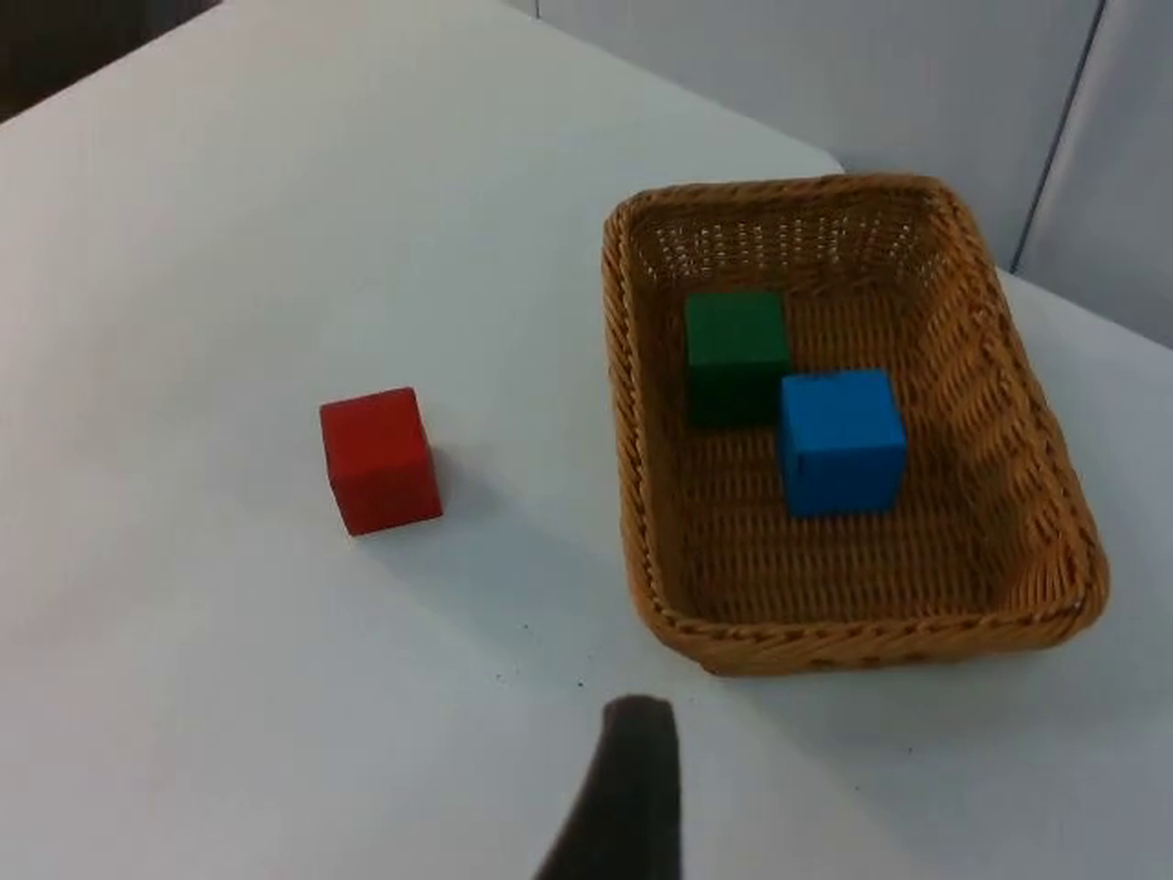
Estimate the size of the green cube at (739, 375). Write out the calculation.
Real size ≈ 6.9 cm
Edges: (736, 292), (741, 425)
Size in pixels = √((741 − 736)² + (425 − 292)²) = 133 px
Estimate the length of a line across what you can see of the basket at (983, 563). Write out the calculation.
Real size ≈ 19.6 cm
Edges: (618, 438), (1046, 404)
Size in pixels = √((1046 − 618)² + (438 − 404)²) = 429 px
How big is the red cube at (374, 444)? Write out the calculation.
Real size ≈ 6.6 cm
Edges: (363, 397), (393, 526)
Size in pixels = √((393 − 363)² + (526 − 397)²) = 132 px
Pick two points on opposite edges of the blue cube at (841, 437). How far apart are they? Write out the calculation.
Real size ≈ 6.7 cm
Edges: (837, 373), (846, 512)
Size in pixels = √((846 − 837)² + (512 − 373)²) = 139 px
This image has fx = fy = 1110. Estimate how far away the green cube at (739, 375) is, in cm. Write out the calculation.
Depth = focal length × real size / size in pixels = 1110 × 6.9 / 133 = 57.6 cm
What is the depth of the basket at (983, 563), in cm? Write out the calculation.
Depth = focal length × real size / size in pixels = 1110 × 19.6 / 429 = 50.7 cm
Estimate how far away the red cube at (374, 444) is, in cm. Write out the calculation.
Depth = focal length × real size / size in pixels = 1110 × 6.6 / 132 = 55.5 cm
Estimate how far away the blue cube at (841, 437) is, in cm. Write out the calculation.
Depth = focal length × real size / size in pixels = 1110 × 6.7 / 139 = 53.5 cm
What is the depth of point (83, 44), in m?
1.321
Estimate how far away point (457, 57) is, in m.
0.827
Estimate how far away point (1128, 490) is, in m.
0.563
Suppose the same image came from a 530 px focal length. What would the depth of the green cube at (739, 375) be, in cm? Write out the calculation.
Depth = focal length × real size / size in pixels = 530 × 6.9 / 133 = 27.5 cm
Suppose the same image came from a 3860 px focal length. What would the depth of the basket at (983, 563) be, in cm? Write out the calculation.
Depth = focal length × real size / size in pixels = 3860 × 19.6 / 429 = 176.4 cm
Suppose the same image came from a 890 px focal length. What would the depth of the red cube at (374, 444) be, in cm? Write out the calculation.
Depth = focal length × real size / size in pixels = 890 × 6.6 / 132 = 44.5 cm
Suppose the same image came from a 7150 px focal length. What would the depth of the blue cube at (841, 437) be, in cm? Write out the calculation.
Depth = focal length × real size / size in pixels = 7150 × 6.7 / 139 = 344.6 cm
